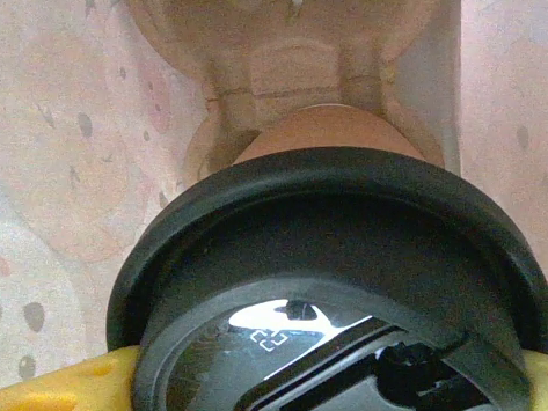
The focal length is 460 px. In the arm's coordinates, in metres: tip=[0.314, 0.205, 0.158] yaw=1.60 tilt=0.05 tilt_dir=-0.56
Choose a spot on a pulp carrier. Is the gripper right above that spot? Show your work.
Pulp carrier: at (291, 37)
Going straight down, the gripper lands at: (329, 373)
Error right in the picture ≈ -0.017 m
Error up in the picture ≈ 0.051 m
Picture right, in the arm's axes = (cos(yaw), sin(yaw)) = (cos(1.60), sin(1.60)) = (-0.029, 1.000)
Picture up, in the arm's axes = (-sin(yaw), cos(yaw)) = (-1.000, -0.029)
Move = error right × picture right + error up × picture up = -0.017 × (-0.029, 1.000) + 0.051 × (-1.000, -0.029) = (-0.051, -0.018) m
Goal = tip + move = (0.314, 0.205) + (-0.051, -0.018) = (0.263, 0.187) m
Length of the move = √((-0.051)² + (-0.018)²) = 0.054 m
Lined up (within 0.02 m)? 0.054 ≥ 0.02, so no
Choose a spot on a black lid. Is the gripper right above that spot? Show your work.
Black lid: at (331, 338)
Going straight down, the gripper lands at: (329, 373)
Error right in the picture ≈ 0.001 m
Error up in the picture ≈ 0.025 m
Picture right, in the arm's axes = (cos(yaw), sin(yaw)) = (cos(1.60), sin(1.60)) = (-0.029, 1.000)
Picture up, in the arm's axes = (-sin(yaw), cos(yaw)) = (-1.000, -0.029)
Move = error right × picture right + error up × picture up = 0.001 × (-0.029, 1.000) + 0.025 × (-1.000, -0.029) = (-0.025, 0.000) m
Goal = tip + move = (0.314, 0.205) + (-0.025, 0.000) = (0.289, 0.205) m
Length of the move = √((-0.025)² + 0.000²) = 0.025 m
Lined up (within 0.02 m)? 0.025 ≥ 0.02, so no
